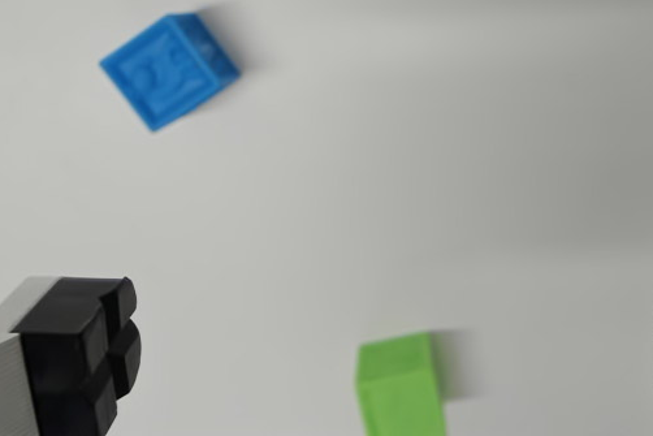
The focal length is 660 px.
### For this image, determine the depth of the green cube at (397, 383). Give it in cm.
About 44 centimeters from the camera.

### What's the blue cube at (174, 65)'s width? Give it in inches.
3 inches or so.

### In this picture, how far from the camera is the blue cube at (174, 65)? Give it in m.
It's 0.41 meters away.

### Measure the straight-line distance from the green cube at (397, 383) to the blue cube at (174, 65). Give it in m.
roughly 0.25 meters

